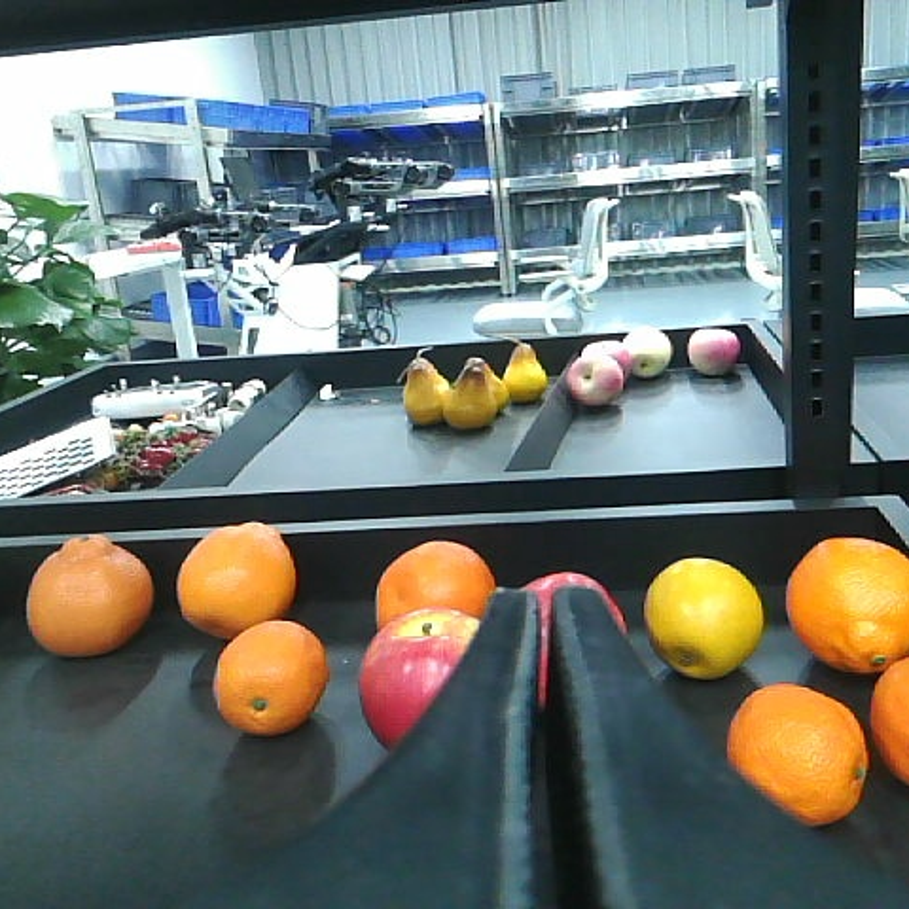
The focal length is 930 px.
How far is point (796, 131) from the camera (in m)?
0.727
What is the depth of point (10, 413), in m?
1.397
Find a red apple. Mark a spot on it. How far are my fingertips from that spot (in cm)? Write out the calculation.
Where the fingertips would meet: at (541, 658), depth ~ 12.0 cm
Red apple: at (593, 374), depth ~ 135.8 cm
Forward = object depth - fingertip depth = 135.8 - 12.0 = 123.8 cm
Right of the fingertips ~ 7.6 cm
Down from the fingertips ~ -10.5 cm
Straight-line distance = sqrt(forward**2 + right**2 + down**2) = sqrt(123.8**2 + 7.6**2 + (-10.5)**2) = 124.5 cm
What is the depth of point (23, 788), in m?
0.610
